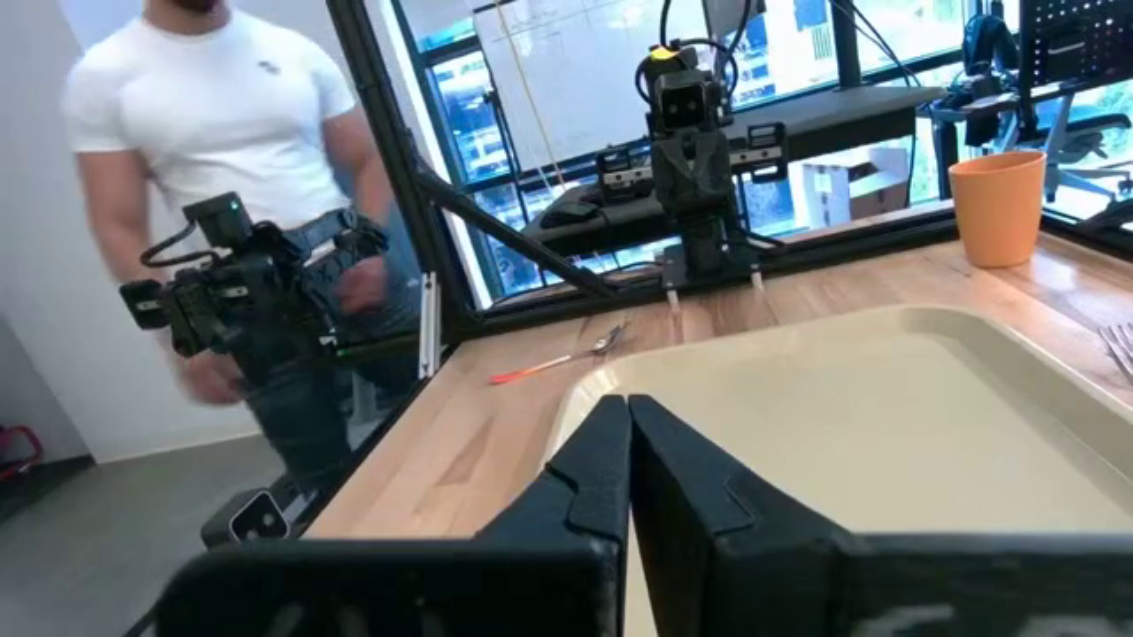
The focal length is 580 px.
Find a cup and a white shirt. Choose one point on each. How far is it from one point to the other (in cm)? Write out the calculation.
Cup: at (997, 179), depth ≈ 54.2 cm
White shirt: at (215, 99), depth ≈ 83.2 cm
Offset in the image plane ≈ 94.8 cm
Depth offset = 83.2 - 54.2 = 29.0 cm
Total distance = √(offset in the image plane² + depth offset²) = √(94.8² + 29.0²) = 99.1 cm
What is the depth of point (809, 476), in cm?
36.3
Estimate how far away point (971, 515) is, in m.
0.302
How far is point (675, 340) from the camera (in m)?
0.626
